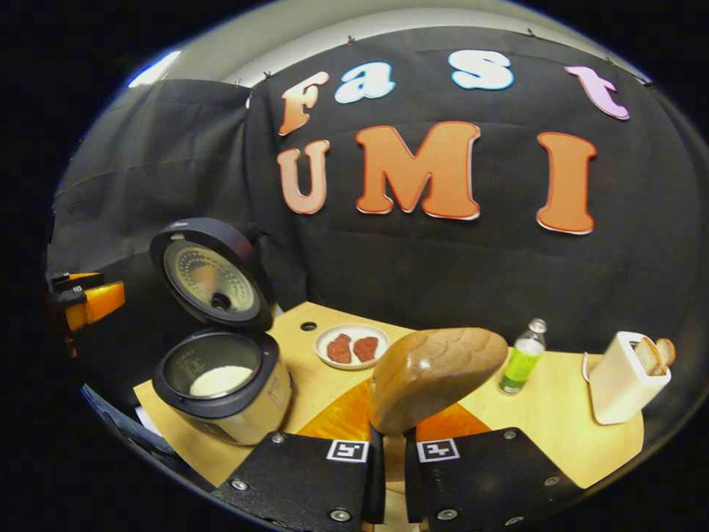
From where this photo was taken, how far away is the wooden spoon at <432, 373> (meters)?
About 0.058 m.

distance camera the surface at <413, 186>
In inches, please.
About 24.5 in.

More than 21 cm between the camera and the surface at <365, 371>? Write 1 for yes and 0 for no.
1

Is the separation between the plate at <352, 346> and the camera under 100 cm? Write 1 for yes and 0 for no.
1

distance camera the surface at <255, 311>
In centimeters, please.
About 34.7 cm.

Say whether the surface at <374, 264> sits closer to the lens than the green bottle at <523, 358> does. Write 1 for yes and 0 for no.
0

